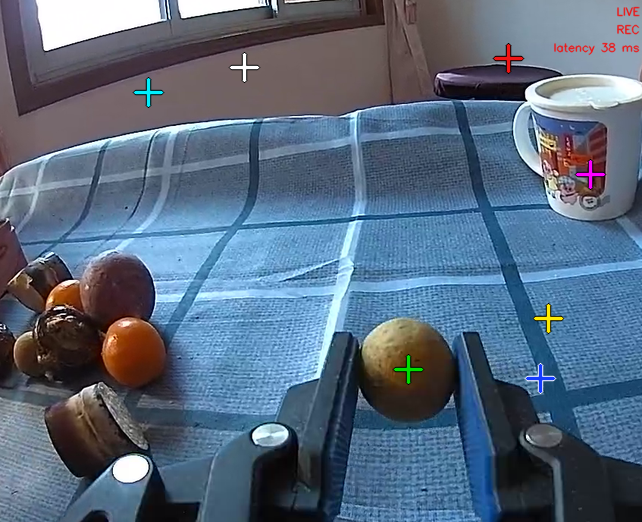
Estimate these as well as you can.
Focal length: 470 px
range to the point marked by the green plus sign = 4.1 in.
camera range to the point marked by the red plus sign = 86.2 in.
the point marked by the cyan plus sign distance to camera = 54.6 in.
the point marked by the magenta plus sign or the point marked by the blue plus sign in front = The point marked by the blue plus sign.
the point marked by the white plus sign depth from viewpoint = 65.4 in.
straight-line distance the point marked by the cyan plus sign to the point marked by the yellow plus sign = 57.8 in.
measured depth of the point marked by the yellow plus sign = 9.0 in.
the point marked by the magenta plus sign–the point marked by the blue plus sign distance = 6.9 in.
